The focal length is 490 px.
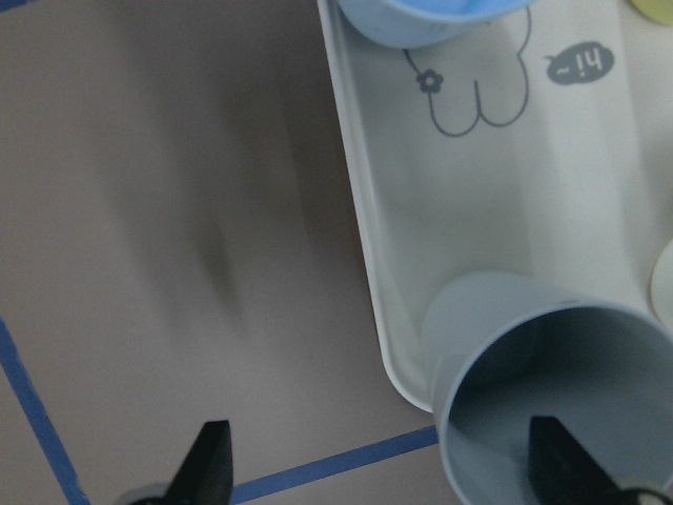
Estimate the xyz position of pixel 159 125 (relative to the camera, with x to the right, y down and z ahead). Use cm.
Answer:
(-7.3, -5.2, 19.7)

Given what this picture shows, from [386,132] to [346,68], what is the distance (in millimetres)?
30

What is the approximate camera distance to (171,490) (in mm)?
111

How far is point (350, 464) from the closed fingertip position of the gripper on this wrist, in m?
0.081

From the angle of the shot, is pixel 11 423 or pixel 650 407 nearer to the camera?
pixel 650 407

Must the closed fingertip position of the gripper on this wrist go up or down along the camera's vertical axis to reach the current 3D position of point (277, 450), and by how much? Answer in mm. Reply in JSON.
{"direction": "down", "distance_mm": 34}

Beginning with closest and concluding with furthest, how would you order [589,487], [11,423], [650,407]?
[589,487]
[650,407]
[11,423]

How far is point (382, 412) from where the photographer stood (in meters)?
0.225

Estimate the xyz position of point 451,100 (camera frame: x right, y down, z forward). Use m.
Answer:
(0.046, -0.063, 0.200)

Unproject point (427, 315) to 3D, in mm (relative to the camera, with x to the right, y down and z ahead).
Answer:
(39, 27, 213)

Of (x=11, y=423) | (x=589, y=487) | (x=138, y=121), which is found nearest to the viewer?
(x=589, y=487)

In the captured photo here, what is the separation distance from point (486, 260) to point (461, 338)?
0.049 metres

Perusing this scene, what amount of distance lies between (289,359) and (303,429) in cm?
3.5

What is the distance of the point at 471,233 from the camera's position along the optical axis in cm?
21.0

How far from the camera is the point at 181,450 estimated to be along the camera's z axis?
22.5 centimetres

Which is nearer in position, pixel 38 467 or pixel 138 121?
pixel 138 121

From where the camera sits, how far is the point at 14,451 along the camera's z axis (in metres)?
0.221

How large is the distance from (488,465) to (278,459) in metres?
0.101

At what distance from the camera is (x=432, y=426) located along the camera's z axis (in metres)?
0.228

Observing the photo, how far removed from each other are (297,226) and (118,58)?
0.316ft

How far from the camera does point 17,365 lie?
0.212 meters

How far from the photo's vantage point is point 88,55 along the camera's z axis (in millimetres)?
190

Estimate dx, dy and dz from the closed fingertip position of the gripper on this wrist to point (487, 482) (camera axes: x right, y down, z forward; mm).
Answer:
(37, 18, 1)

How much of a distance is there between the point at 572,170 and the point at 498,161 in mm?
32

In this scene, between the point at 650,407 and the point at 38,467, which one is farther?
the point at 38,467

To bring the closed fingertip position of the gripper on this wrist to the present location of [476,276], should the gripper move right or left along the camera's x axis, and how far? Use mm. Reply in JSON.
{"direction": "right", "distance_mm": 47}

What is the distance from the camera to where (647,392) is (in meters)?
0.163
